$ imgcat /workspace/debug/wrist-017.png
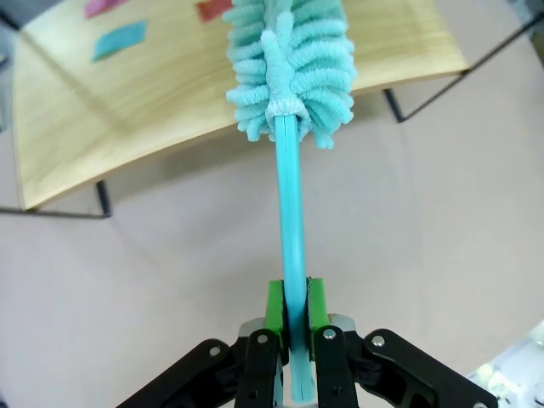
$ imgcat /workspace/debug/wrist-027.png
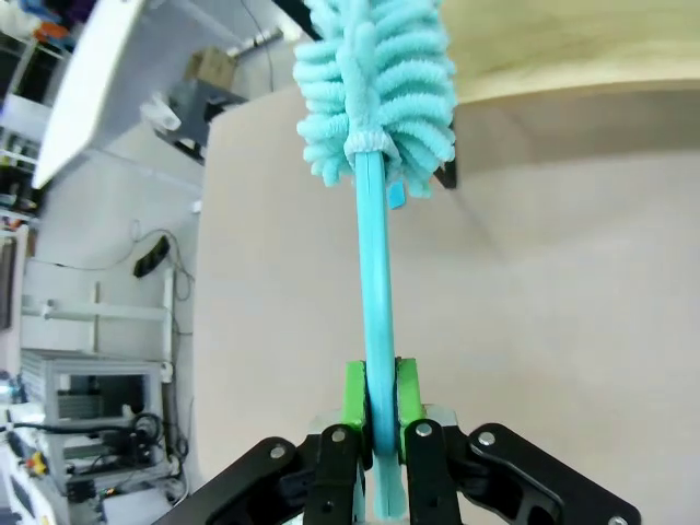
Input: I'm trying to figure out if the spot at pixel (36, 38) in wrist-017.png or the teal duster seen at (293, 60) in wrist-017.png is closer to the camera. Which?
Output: The teal duster seen at (293, 60) in wrist-017.png.
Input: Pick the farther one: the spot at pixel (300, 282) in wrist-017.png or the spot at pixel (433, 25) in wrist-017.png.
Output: The spot at pixel (433, 25) in wrist-017.png.
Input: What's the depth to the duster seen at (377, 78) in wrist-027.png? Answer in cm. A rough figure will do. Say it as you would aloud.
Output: Twelve centimetres.
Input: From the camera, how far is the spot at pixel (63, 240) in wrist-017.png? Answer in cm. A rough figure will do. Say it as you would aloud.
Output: Thirty-five centimetres.
